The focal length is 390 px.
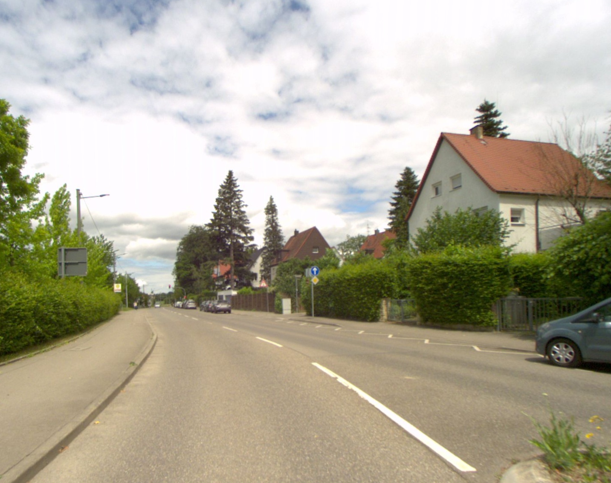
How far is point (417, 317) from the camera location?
21.7 metres

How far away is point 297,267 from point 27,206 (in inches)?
986

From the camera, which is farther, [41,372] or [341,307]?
[341,307]

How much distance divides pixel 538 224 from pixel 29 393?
1032 inches

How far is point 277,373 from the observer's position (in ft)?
26.2

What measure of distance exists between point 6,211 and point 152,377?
972 centimetres

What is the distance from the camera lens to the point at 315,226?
58.2 meters

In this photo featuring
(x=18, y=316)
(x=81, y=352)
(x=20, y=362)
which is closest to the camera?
(x=20, y=362)

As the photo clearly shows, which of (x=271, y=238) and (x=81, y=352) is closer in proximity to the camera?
(x=81, y=352)

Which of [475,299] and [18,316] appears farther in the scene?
[475,299]

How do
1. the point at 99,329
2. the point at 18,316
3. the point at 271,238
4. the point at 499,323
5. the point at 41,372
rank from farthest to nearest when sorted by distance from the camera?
the point at 271,238
the point at 99,329
the point at 499,323
the point at 18,316
the point at 41,372

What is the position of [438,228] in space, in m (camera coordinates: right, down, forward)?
(7.61, -0.59, 25.20)

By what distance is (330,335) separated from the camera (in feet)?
52.9

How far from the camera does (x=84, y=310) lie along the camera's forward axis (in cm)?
1606

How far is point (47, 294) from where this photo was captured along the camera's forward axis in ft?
38.1

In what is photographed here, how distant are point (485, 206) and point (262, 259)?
57259mm

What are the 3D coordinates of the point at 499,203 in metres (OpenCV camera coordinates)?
(10.42, -1.85, 24.14)

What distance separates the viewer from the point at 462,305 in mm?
15904

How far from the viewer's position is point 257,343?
13.0m

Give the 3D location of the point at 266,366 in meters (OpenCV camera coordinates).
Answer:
(-0.95, 2.94, 8.82)

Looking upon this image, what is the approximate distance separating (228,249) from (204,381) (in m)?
69.7

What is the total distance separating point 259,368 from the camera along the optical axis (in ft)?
28.1

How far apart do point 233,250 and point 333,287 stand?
50.4 m
